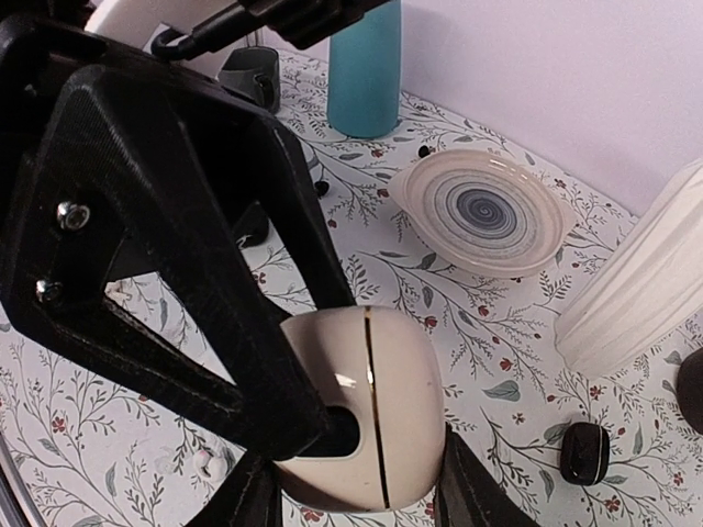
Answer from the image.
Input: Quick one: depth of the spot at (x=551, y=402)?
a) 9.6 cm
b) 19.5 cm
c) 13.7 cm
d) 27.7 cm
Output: d
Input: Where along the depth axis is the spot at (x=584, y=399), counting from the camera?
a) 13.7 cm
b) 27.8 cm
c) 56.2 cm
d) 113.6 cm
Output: b
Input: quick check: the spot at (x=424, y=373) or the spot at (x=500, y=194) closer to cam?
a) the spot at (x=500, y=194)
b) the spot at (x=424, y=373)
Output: b
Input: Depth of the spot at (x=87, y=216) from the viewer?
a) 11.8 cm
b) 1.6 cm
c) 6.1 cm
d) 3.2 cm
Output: c
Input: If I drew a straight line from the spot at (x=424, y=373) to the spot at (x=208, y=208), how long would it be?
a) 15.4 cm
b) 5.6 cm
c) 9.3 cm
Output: b
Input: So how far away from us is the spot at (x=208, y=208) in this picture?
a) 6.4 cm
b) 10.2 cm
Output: a
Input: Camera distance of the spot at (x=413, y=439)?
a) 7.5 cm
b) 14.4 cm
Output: a
